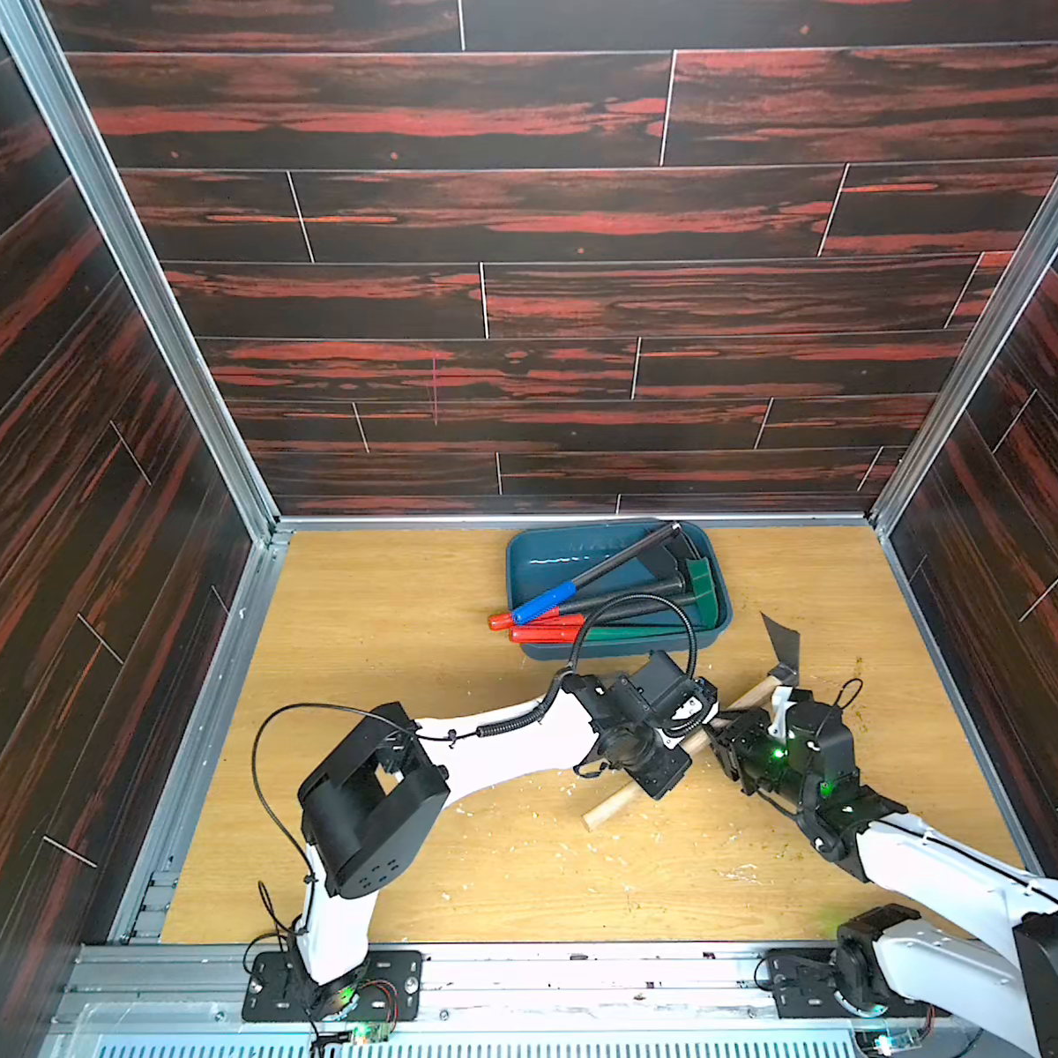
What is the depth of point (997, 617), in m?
0.946
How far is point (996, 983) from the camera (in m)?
0.512
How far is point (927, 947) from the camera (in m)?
0.593
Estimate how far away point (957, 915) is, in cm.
52.6
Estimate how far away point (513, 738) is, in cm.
54.8
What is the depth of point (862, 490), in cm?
122.6
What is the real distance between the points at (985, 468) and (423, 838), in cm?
97.4
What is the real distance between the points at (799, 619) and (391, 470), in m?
0.761
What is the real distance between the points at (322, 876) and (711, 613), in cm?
70.4
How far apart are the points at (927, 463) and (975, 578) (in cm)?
24.2
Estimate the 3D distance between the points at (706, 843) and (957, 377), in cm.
80.2
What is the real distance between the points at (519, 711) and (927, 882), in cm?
37.7
